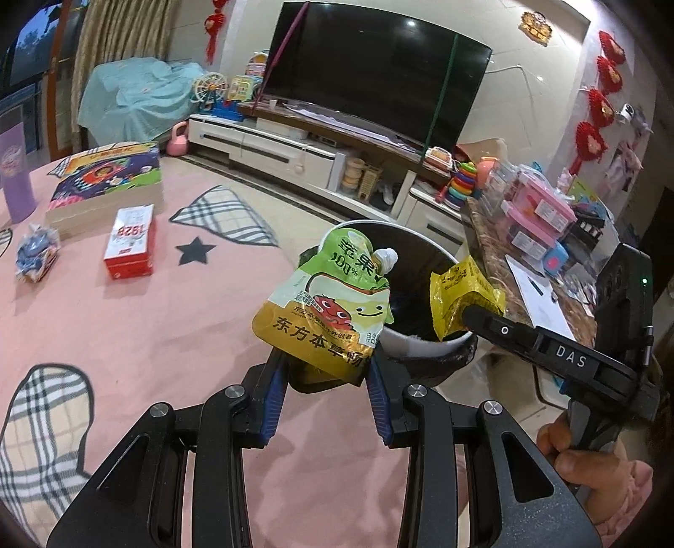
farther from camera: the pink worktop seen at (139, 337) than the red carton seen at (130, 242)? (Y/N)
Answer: N.
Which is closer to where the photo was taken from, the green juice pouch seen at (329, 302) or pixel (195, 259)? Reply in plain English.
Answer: The green juice pouch seen at (329, 302) is closer to the camera.
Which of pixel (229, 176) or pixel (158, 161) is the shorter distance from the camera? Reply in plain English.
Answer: Should be pixel (158, 161).
